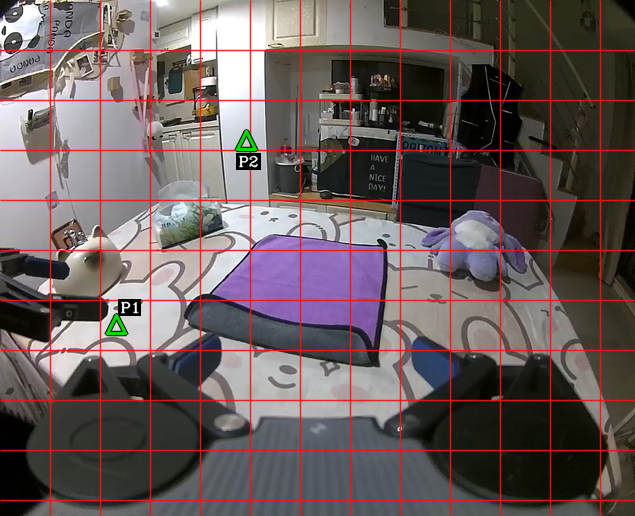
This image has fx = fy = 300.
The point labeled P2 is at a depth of 7.3 ft.
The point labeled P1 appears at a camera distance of 1.4 ft.
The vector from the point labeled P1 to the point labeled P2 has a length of 7.1 ft.
